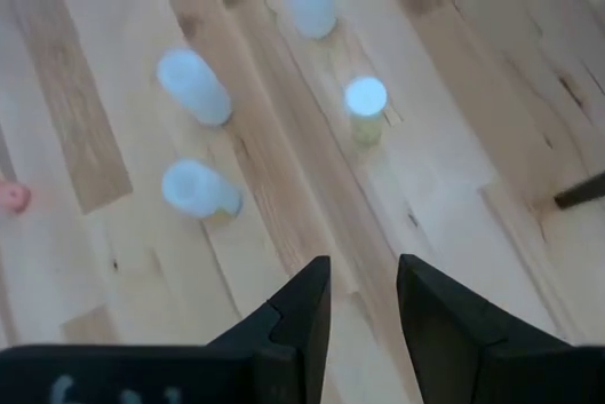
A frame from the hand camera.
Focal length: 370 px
If someone named the wrong side of the white bottle at x=186, y=78 for the pale translucent bottle at x=365, y=96 from the camera's view, which side would the error say: right or left? Answer: left
Measuring how far the pale translucent bottle at x=365, y=96 is from the white bottle at x=186, y=78, with the tape's end hooked on the pale translucent bottle at x=365, y=96, which way does the tape run across the photo: right or left? Answer: left
